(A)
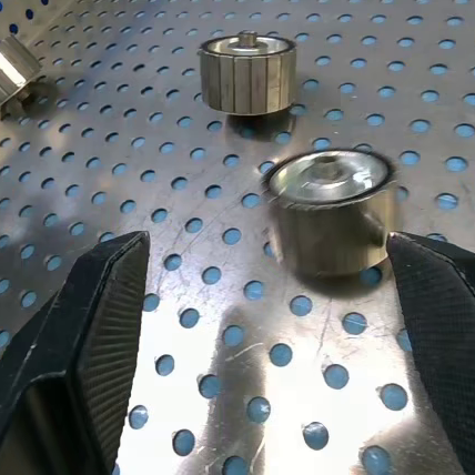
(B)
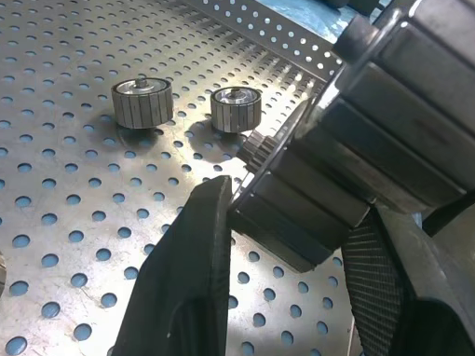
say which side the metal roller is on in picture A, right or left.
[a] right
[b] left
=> [a]
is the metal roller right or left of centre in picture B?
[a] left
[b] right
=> [a]
